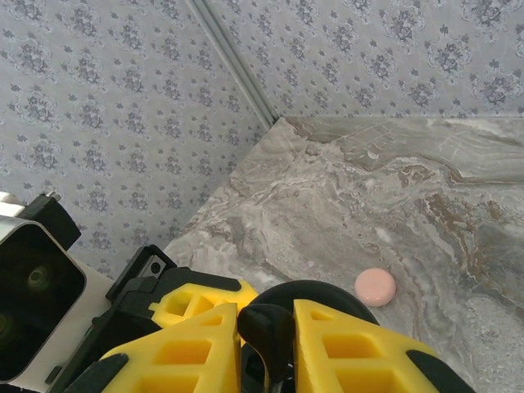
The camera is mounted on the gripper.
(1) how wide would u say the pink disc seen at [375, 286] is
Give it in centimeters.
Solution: 5 cm
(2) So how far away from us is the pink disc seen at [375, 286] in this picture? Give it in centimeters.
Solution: 39 cm
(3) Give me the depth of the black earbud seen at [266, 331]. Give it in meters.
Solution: 0.08 m
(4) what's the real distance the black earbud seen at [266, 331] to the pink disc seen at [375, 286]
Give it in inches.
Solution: 14 in
